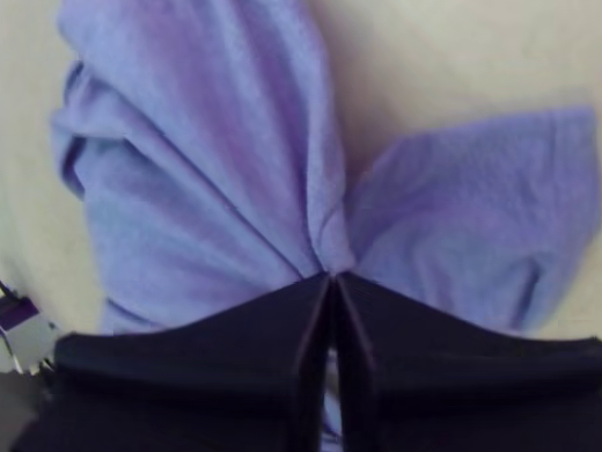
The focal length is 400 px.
How far does pixel (81, 318) lie from the point of view of this shot? Approx. 32.8 centimeters.
Which is closer: pixel (45, 253), pixel (492, 303)? Pixel (492, 303).
From the camera, how far is pixel (240, 153)? Approx. 15.3 centimeters.
